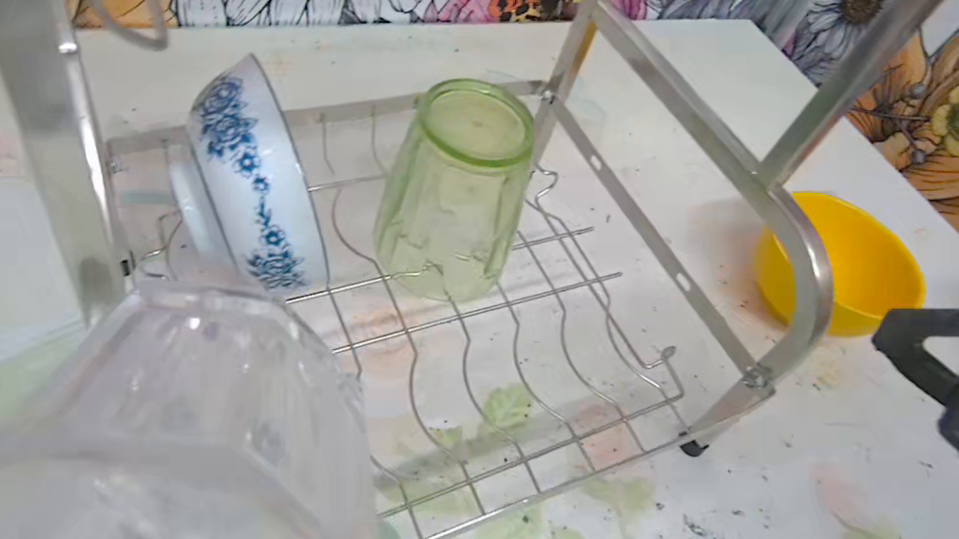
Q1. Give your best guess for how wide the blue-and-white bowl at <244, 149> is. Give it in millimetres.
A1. approx. 45mm

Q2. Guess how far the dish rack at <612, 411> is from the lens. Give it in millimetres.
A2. approx. 415mm

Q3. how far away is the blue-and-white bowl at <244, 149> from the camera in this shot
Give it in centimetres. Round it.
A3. approx. 29cm

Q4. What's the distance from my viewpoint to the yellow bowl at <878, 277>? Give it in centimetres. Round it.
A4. approx. 47cm

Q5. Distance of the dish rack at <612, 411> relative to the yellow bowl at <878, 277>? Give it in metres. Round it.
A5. approx. 0.24m

